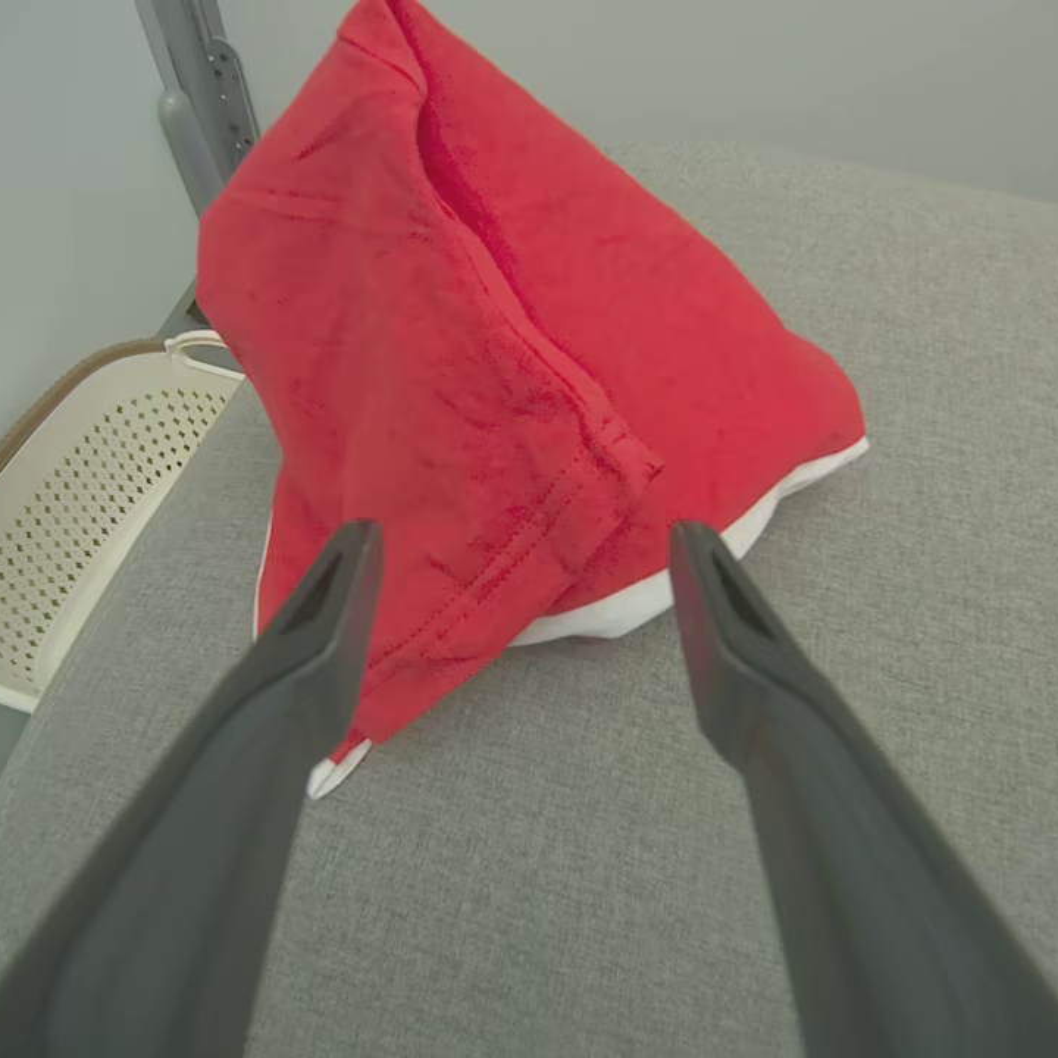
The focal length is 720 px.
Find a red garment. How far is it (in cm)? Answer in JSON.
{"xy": [542, 391], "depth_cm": 16.2}
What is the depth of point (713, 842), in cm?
20.2
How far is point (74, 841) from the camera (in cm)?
21.8
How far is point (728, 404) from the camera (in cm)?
20.6
